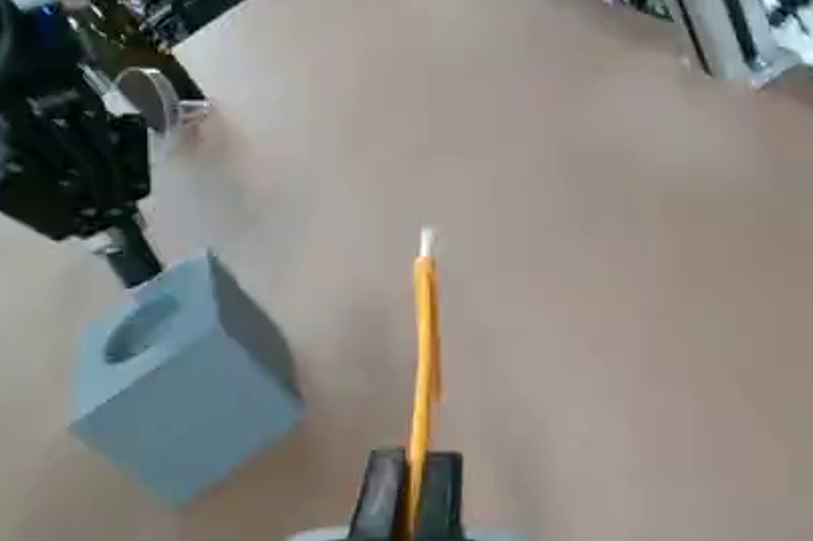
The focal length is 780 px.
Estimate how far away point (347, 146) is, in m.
0.687
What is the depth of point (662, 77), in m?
0.522
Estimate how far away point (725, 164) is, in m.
0.419
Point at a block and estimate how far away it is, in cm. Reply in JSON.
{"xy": [186, 374], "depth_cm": 38.0}
